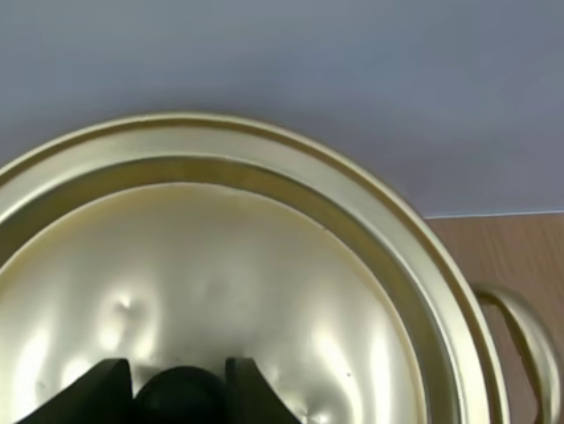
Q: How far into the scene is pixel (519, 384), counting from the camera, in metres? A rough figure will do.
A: 0.24
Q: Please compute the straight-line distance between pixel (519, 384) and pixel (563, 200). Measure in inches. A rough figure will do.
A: 4
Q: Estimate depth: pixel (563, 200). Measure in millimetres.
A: 258
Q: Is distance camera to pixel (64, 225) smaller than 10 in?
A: yes
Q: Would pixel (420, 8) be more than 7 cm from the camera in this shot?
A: yes
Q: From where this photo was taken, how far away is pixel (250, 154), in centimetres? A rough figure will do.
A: 15
